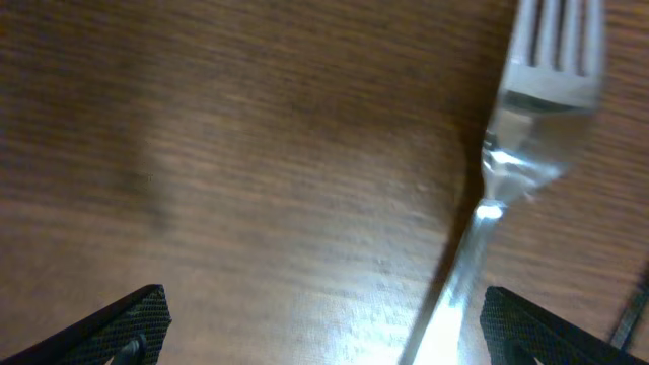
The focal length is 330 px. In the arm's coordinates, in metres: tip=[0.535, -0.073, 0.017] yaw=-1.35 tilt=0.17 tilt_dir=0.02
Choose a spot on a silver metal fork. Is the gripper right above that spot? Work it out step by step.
Silver metal fork: pixel (551, 84)
Where the gripper would land: (319, 263)
Gap right in the picture ≈ 0.060 m
Gap up in the picture ≈ 0.060 m
Picture right, in the arm's axes = (cos(yaw), sin(yaw)) = (cos(-1.35), sin(-1.35)) = (0.219, -0.976)
Picture up, in the arm's axes = (-sin(yaw), cos(yaw)) = (0.976, 0.219)
Move = gap right × picture right + gap up × picture up = 0.060 × (0.219, -0.976) + 0.060 × (0.976, 0.219) = (0.072, -0.045) m
Target = tip + move = (0.535, -0.073) + (0.072, -0.045) = (0.607, -0.118) m
Distance to move = √(0.072² + (-0.045)²) = 0.085 m
Lined up (within 0.02 m)? 0.085 ≥ 0.02, so no
